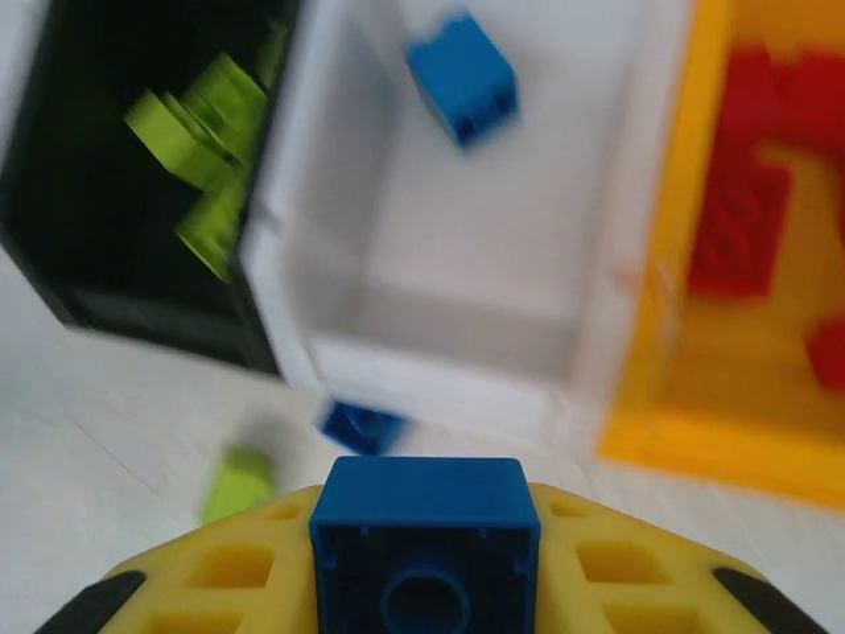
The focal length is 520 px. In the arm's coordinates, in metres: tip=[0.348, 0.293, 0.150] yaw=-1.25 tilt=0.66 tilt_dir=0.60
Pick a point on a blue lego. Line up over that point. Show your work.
Blue lego: at (424, 515)
Where the gripper would land: (424, 514)
Offset right in the picture ~ 0.006 m
Offset up in the picture ~ 0.005 m
Picture right, in the arm's axes = (cos(yaw), sin(yaw)) = (cos(-1.25), sin(-1.25)) = (0.315, -0.949)
Picture up, in the arm's axes = (-sin(yaw), cos(yaw)) = (0.949, 0.315)
Move = offset right * picture right + offset up * picture up = 0.006 * (0.315, -0.949) + 0.005 * (0.949, 0.315) = (0.007, -0.004) m
New position = tip + move = (0.348, 0.293) + (0.007, -0.004) = (0.355, 0.289) m
Length of the move = sqrt(0.007**2 + (-0.004)**2) = 0.008 m
Lined up to begin with (within 0.02 m)? 0.008 < 0.02, so yes
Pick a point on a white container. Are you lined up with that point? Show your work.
White container: at (435, 284)
Where the gripper would land: (424, 514)
Offset right in the picture ~ -0.022 m, ignoring height (the point only appears right of the landing spot because of the viewpoint)
Offset up in the picture ~ 0.074 m
Picture right, in the arm's axes = (cos(yaw), sin(yaw)) = (cos(-1.25), sin(-1.25)) = (0.315, -0.949)
Picture up, in the arm's axes = (-sin(yaw), cos(yaw)) = (0.949, 0.315)
Move = offset right * picture right + offset up * picture up = -0.022 * (0.315, -0.949) + 0.074 * (0.949, 0.315) = (0.063, 0.044) m
New position = tip + move = (0.348, 0.293) + (0.063, 0.044) = (0.411, 0.337) m
Length of the move = sqrt(0.063**2 + 0.044**2) = 0.077 m
Lined up (within 0.02 m)? 0.077 >= 0.02, so no
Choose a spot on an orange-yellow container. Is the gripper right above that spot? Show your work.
Orange-yellow container: at (740, 396)
Where the gripper would land: (424, 514)
Offset right in the picture ~ 0.099 m
Offset up in the picture ~ 0.022 m
Picture right, in the arm's axes = (cos(yaw), sin(yaw)) = (cos(-1.25), sin(-1.25)) = (0.315, -0.949)
Picture up, in the arm's axes = (-sin(yaw), cos(yaw)) = (0.949, 0.315)
Move = offset right * picture right + offset up * picture up = 0.099 * (0.315, -0.949) + 0.022 * (0.949, 0.315) = (0.052, -0.087) m
New position = tip + move = (0.348, 0.293) + (0.052, -0.087) = (0.400, 0.206) m
Length of the move = sqrt(0.052**2 + (-0.087)**2) = 0.101 m
Lined up (within 0.02 m)? 0.101 >= 0.02, so no
